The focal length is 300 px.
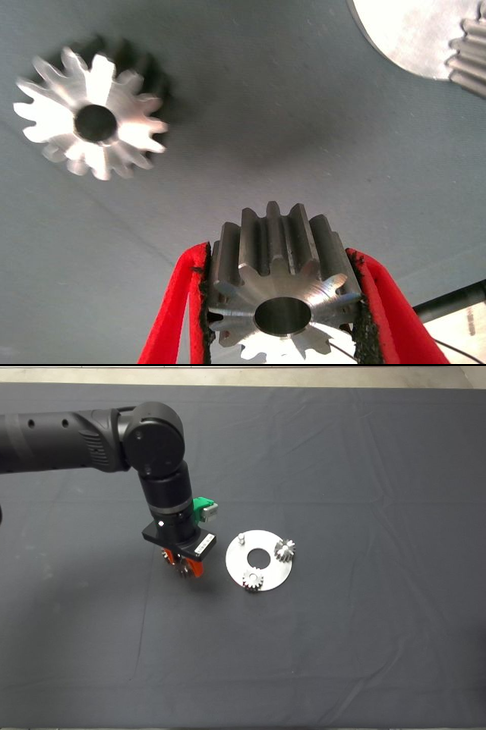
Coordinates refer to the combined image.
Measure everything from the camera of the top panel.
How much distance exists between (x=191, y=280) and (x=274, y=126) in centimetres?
9.4

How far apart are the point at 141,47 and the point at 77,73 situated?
0.098 ft

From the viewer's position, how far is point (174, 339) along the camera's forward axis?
0.214ft

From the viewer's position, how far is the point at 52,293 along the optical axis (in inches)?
7.78

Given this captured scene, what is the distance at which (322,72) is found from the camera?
0.136m

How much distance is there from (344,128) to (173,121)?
88mm

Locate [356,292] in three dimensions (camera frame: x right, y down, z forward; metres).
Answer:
(0.028, 0.027, 0.075)

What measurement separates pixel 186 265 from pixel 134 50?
0.088 meters

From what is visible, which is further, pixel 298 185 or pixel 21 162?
pixel 298 185

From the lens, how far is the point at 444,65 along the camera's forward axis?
142 millimetres

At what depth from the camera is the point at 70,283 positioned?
0.640 ft

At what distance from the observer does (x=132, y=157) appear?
0.411 feet

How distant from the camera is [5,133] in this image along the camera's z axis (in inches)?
5.07

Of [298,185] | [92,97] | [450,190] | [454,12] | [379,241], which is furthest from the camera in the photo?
[379,241]

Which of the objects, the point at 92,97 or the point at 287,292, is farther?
the point at 92,97

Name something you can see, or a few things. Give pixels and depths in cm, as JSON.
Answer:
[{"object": "smaller gear", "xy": [281, 295], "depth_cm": 7.6}, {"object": "larger gear", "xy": [92, 125], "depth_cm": 11.4}]

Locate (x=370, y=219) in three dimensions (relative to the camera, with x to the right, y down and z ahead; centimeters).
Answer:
(8.4, 2.3, 20.4)

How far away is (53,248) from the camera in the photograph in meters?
0.174
